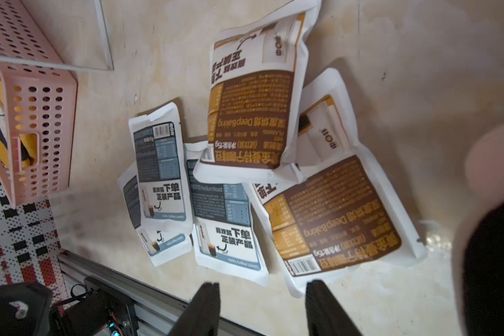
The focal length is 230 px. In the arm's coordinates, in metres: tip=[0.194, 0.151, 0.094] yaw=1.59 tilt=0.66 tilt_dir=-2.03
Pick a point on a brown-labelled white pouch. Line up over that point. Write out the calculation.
Brown-labelled white pouch: at (337, 216)
Going straight down, the gripper lands at: (317, 239)
Offset right in the picture ≈ 0.010 m
Offset up in the picture ≈ 0.017 m
Picture right, in the arm's axes = (cos(yaw), sin(yaw)) = (cos(1.59), sin(1.59)) = (-0.019, 1.000)
Picture up, in the arm's axes = (-sin(yaw), cos(yaw)) = (-1.000, -0.019)
Move = offset right · picture right + offset up · picture up = 0.010 · (-0.019, 1.000) + 0.017 · (-1.000, -0.019) = (-0.017, 0.010) m
Goal = tip + move = (0.194, 0.151) + (-0.017, 0.010) = (0.177, 0.161) m
Length of the move = √((-0.017)² + 0.010²) = 0.01972 m
Already lined up (within 0.02 m)? 0.01972 < 0.02, so yes
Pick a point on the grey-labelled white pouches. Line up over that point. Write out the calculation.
Grey-labelled white pouches: at (160, 159)
Going straight down, the gripper lands at: (317, 239)
Offset right in the picture ≈ -0.175 m
Offset up in the picture ≈ 0.033 m
Picture right, in the arm's axes = (cos(yaw), sin(yaw)) = (cos(1.59), sin(1.59)) = (-0.019, 1.000)
Picture up, in the arm's axes = (-sin(yaw), cos(yaw)) = (-1.000, -0.019)
Move = offset right · picture right + offset up · picture up = -0.175 · (-0.019, 1.000) + 0.033 · (-1.000, -0.019) = (-0.030, -0.176) m
Goal = tip + move = (0.194, 0.151) + (-0.030, -0.176) = (0.164, -0.025) m
Length of the move = √((-0.030)² + (-0.176)²) = 0.179 m
Already lined up (within 0.02 m)? 0.179 ≥ 0.02, so no
